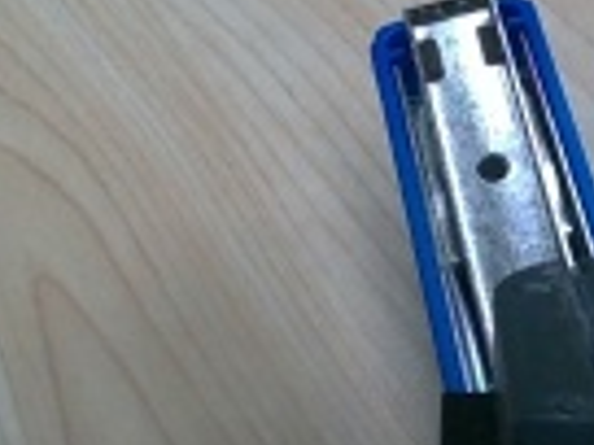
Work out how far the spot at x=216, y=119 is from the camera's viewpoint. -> about 19.4 centimeters
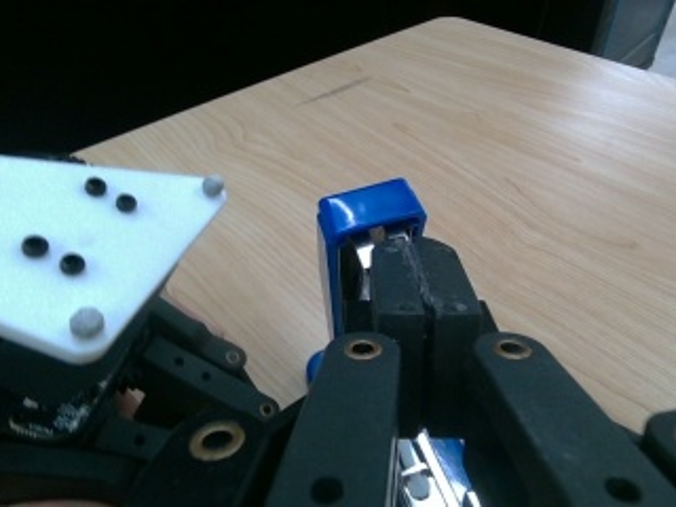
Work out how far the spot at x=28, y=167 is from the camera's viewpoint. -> about 9.9 centimeters
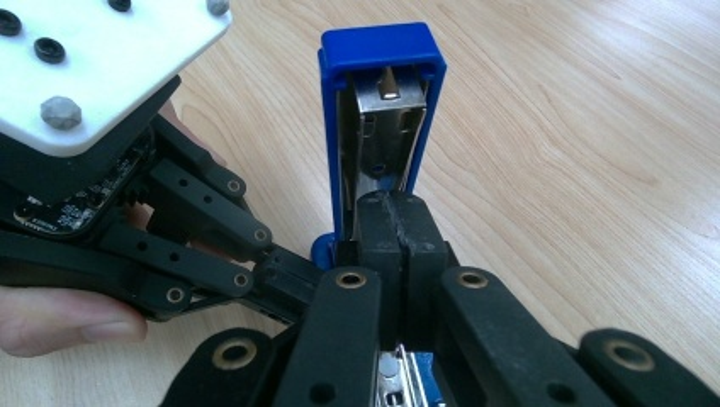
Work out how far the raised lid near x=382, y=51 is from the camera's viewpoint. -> about 8.0 centimeters
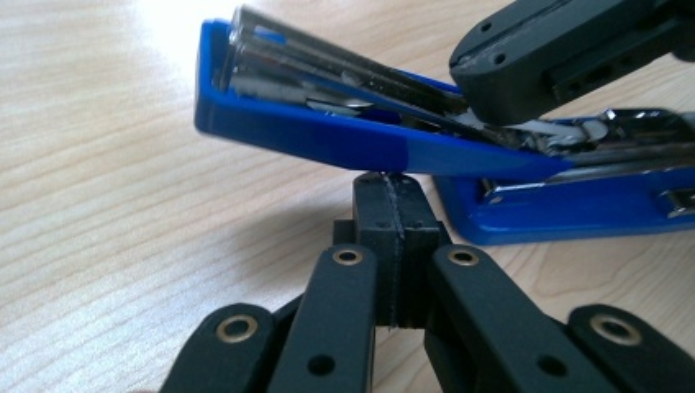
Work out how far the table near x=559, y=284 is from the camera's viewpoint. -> about 12.6 centimeters
